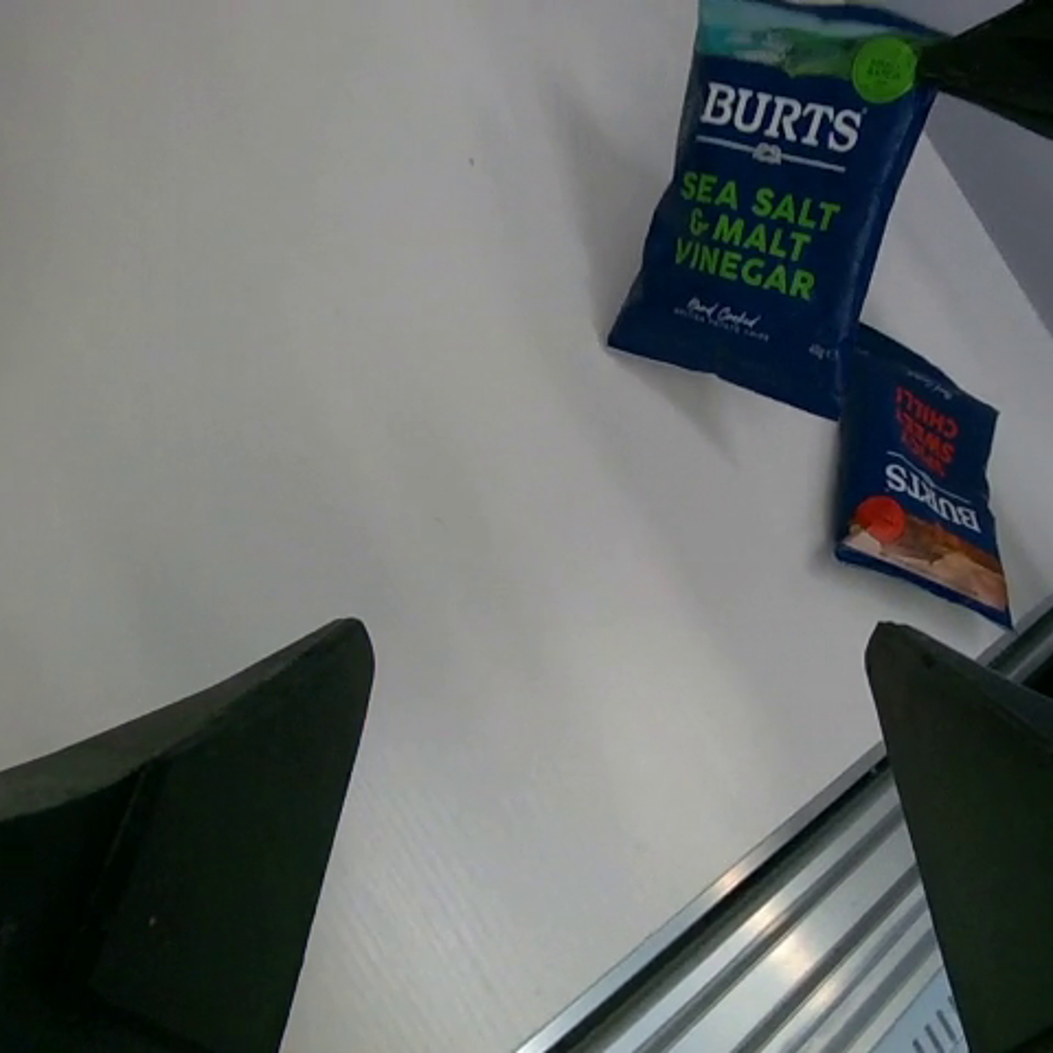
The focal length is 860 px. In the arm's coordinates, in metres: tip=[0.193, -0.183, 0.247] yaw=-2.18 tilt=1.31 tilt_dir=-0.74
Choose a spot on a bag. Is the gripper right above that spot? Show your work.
Bag: at (804, 110)
Where the gripper would land: (347, 790)
Error right in the image ≈ 0.138 m
Error up in the image ≈ 0.307 m
Image right, in the arm's axes = (cos(yaw), sin(yaw)) = (cos(-2.18), sin(-2.18)) = (-0.572, -0.820)
Image up, in the arm's axes = (-sin(yaw), cos(yaw)) = (0.820, -0.572)
Move = error right × image right + error up × image up = 0.138 × (-0.572, -0.820) + 0.307 × (0.820, -0.572) = (0.173, -0.289) m
New position = tip + move = (0.193, -0.183) + (0.173, -0.289) = (0.366, -0.472) m
Length of the move = √(0.173² + (-0.289)²) = 0.337 m
Lined up (within 0.02 m)? 0.337 ≥ 0.02, so no
